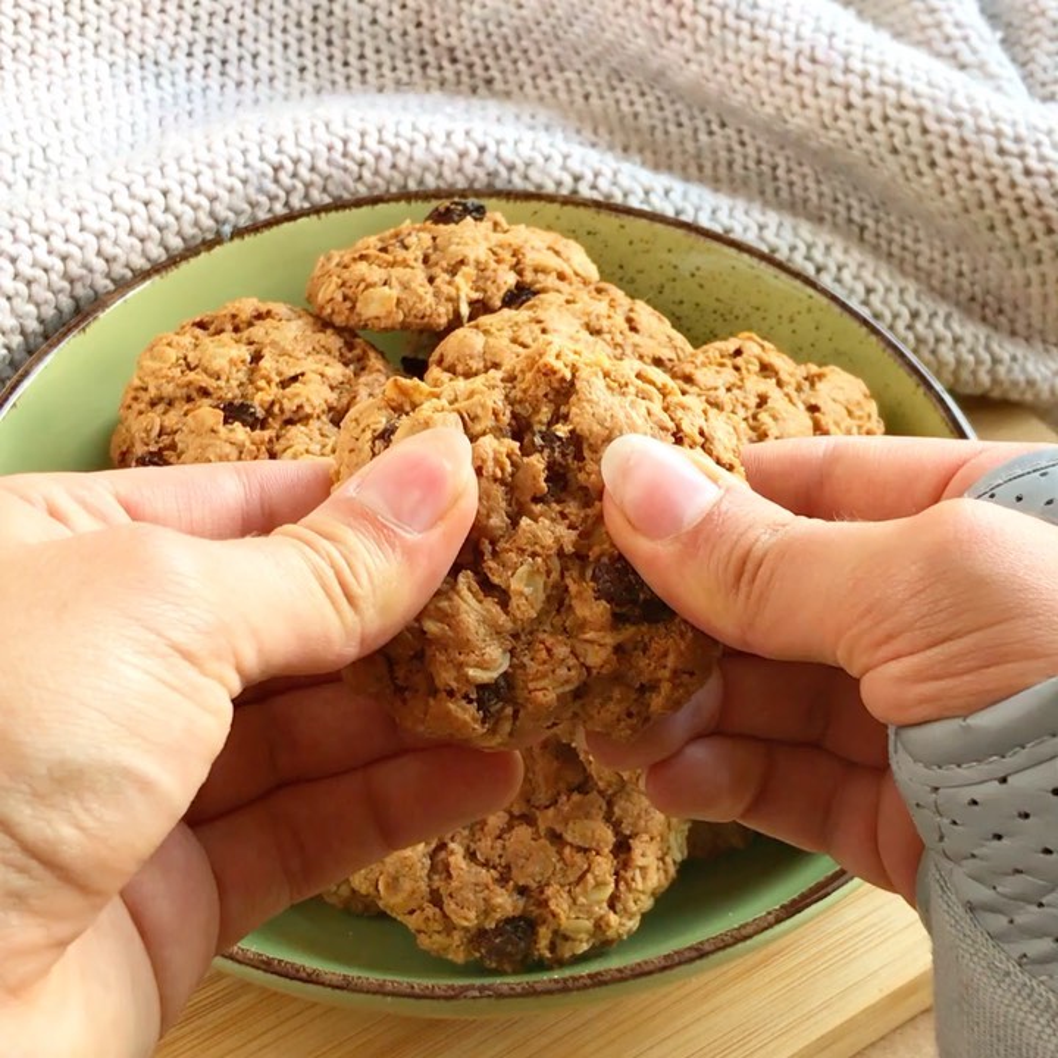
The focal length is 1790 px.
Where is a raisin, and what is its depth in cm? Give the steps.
Pixel: (626, 592)
Opposite edges: (595, 565), (661, 620)
Size in the image = √((661 - 595)² + (620 - 565)²) = 86 px
Real size ≈ 1.3 cm
Depth = focal length × real size / size in the image = 1790 × 1.3 / 86 = 27.1 cm
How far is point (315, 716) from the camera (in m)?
0.32
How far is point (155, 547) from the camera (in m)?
0.24
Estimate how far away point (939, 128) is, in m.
0.40
